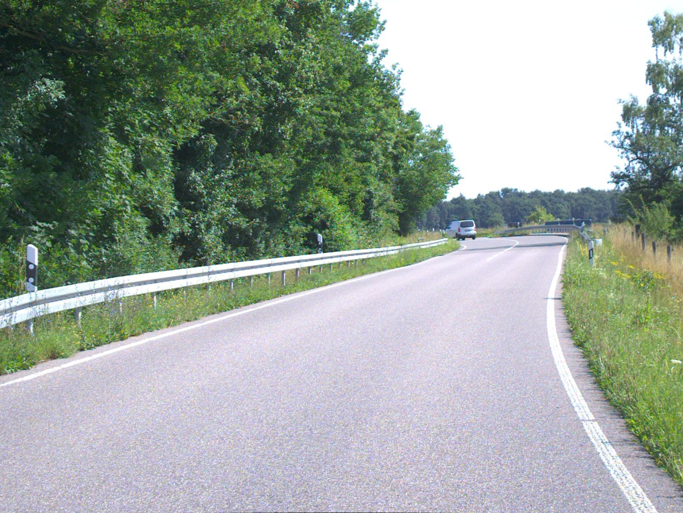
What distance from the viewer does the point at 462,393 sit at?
13.3m

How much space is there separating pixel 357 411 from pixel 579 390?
105 inches

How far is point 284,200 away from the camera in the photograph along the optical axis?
46.0 m

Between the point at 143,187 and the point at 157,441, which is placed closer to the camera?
the point at 157,441

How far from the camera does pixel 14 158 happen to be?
71.8ft

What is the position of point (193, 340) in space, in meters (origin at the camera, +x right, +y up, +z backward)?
(-1.92, -1.08, -18.92)

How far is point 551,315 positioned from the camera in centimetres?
2382

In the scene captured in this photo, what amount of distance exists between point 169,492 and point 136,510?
19.0 inches

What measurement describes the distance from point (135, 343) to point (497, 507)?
419 inches

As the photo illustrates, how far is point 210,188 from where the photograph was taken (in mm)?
34007

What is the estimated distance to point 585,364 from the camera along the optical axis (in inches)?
631

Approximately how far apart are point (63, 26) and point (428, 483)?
54.7 ft

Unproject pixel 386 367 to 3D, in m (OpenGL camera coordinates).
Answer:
(0.48, -1.16, -15.39)

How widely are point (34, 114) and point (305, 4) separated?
48.0 ft

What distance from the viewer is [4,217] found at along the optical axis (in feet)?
71.6

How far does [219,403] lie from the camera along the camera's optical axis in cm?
1232

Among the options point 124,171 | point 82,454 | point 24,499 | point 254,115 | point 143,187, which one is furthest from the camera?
point 254,115

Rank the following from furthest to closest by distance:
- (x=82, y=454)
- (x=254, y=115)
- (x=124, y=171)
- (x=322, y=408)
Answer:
1. (x=254, y=115)
2. (x=124, y=171)
3. (x=322, y=408)
4. (x=82, y=454)

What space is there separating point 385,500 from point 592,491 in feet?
4.18

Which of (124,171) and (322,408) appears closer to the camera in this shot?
(322,408)

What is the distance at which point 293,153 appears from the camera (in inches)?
1722

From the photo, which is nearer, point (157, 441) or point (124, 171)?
point (157, 441)

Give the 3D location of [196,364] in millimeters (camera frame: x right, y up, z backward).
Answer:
(-1570, -1148, -15770)
